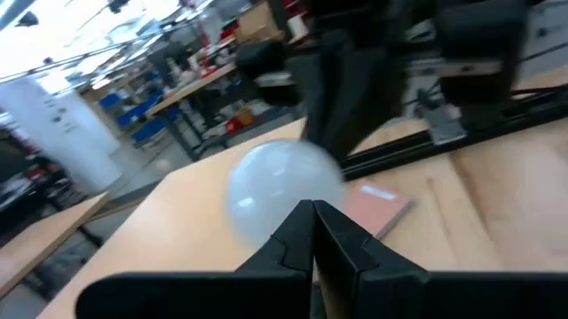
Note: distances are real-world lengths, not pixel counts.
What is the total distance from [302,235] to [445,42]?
0.474 feet

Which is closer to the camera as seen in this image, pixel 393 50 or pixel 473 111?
pixel 393 50

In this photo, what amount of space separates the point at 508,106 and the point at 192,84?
2.292m

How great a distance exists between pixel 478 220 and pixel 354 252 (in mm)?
406

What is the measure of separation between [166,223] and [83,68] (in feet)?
16.258

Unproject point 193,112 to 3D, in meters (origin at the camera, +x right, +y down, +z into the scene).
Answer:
(-1.071, -0.573, 3.289)

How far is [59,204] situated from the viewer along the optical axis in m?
2.163

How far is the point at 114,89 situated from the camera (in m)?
4.880

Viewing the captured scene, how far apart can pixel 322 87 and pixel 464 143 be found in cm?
44.3

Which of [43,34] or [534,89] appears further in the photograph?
[43,34]

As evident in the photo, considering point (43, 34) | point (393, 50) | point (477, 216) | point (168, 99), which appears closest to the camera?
point (393, 50)

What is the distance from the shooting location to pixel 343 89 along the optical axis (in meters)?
0.179

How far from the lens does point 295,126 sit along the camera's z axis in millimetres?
1009

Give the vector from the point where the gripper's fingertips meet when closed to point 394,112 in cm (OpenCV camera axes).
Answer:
(6.4, -5.4, 8.8)

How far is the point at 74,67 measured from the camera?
14.611 feet

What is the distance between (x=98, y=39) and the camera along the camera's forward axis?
14.657 ft

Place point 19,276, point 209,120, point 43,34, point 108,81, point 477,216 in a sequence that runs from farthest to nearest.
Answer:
point 108,81 > point 43,34 > point 209,120 > point 19,276 > point 477,216

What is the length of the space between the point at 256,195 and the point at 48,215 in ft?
8.644

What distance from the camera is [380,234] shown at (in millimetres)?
441

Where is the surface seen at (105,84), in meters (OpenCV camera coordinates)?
(-3.058, -1.307, 4.803)

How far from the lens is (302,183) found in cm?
12.7

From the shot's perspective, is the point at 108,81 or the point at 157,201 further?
the point at 108,81

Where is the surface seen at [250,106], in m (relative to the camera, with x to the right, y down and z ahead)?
(-0.333, -0.515, 2.680)

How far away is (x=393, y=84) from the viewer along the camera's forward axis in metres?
0.180

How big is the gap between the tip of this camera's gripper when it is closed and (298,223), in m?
0.028

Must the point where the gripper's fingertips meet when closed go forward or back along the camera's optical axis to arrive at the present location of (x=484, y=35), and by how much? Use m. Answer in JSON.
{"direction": "forward", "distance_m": 0.033}

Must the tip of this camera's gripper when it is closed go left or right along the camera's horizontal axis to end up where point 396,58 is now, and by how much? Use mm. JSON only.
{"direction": "right", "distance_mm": 59}
